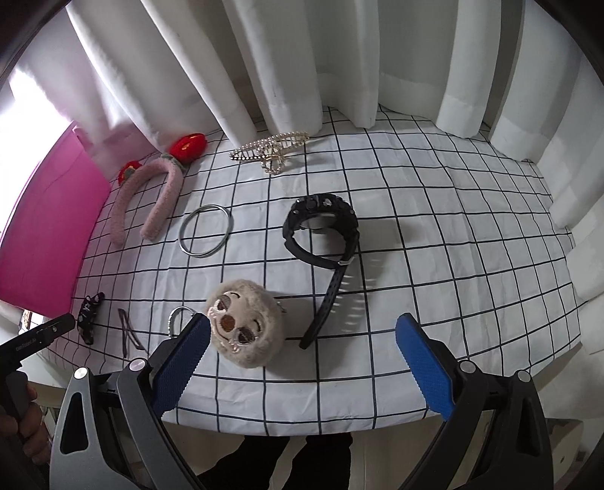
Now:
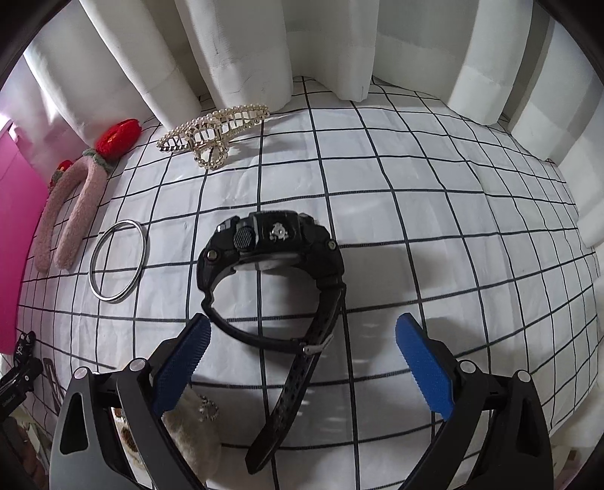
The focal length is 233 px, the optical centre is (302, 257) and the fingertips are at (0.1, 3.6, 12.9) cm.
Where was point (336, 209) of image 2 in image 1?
[353, 198]
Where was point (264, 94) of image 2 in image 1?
[305, 124]
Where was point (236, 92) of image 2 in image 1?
[287, 123]
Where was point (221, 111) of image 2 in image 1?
[278, 136]
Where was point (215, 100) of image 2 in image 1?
[269, 125]
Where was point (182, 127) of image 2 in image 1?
[250, 145]
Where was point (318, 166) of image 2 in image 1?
[343, 173]
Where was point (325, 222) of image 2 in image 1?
[348, 202]
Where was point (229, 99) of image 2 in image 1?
[282, 126]
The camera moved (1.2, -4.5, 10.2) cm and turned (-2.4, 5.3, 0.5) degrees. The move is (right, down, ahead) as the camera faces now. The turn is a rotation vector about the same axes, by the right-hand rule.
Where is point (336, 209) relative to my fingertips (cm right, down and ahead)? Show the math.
Same point in image 1: (353, 198)
Lens distortion: too large to triangulate
Depth ~ 15.2 cm
Right of the camera = (x - centre x) * depth / focal length = (336 - 302) * 15.2 / 233 = 2.2 cm
Down from the camera = (y - centre y) * depth / focal length = (209 - 257) * 15.2 / 233 = -3.1 cm
Offset = (right, down, depth) - fingertips = (2.2, -3.1, 15.2) - (0.1, 3.6, 12.9) = (2.1, -6.7, 2.3) cm
If I closed now, would that point be between the fingertips? no
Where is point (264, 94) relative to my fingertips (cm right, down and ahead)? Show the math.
Same point in image 1: (305, 124)
Lens distortion: too large to triangulate
Depth ~ 17.6 cm
Right of the camera ~ -3.6 cm
Down from the camera ~ -15.3 cm
Offset = (right, down, depth) - fingertips = (-3.6, -15.3, 17.6) - (0.1, 3.6, 12.9) = (-3.7, -18.9, 4.7) cm
If I closed now, would that point be between the fingertips? no
